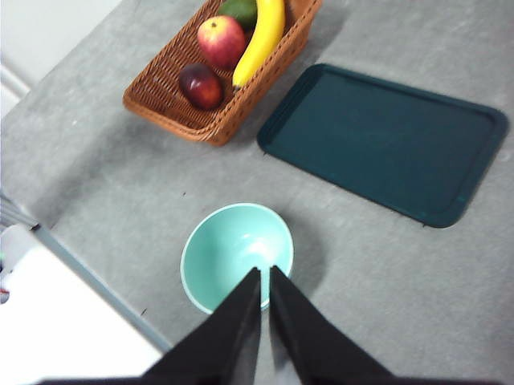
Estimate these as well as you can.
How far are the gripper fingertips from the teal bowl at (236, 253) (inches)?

11.9

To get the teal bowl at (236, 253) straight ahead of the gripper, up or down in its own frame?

down

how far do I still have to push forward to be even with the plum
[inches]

16.3

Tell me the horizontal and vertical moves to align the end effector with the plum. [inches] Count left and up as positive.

(3.4, 1.0)

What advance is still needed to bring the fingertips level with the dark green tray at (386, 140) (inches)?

12.6

